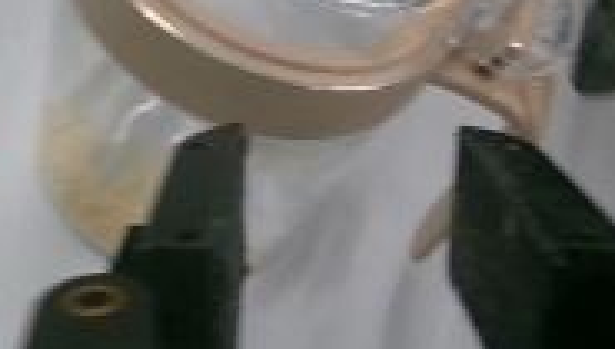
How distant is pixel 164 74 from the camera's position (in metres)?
0.117

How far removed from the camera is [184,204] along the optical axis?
0.275 feet

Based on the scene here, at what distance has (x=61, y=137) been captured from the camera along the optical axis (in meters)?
0.190

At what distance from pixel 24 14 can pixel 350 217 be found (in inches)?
4.55

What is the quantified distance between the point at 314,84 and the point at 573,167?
0.573ft

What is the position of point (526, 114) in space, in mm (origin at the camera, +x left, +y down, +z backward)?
(-51, -14, -169)

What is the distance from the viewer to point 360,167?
23.1 centimetres

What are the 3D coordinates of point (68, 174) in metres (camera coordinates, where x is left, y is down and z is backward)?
(0.063, 0.000, -0.186)

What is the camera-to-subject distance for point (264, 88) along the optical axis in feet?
0.385

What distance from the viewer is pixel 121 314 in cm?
6.9

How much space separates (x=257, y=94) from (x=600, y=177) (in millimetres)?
190

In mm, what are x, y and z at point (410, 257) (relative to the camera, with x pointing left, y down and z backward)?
(-31, 25, -222)

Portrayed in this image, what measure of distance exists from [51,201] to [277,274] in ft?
0.212

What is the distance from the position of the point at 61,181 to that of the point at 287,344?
0.074 m

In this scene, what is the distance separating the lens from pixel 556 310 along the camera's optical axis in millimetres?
78

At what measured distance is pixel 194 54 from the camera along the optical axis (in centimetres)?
11.1

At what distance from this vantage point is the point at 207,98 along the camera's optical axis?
12.1cm

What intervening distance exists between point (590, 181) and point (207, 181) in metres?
0.211
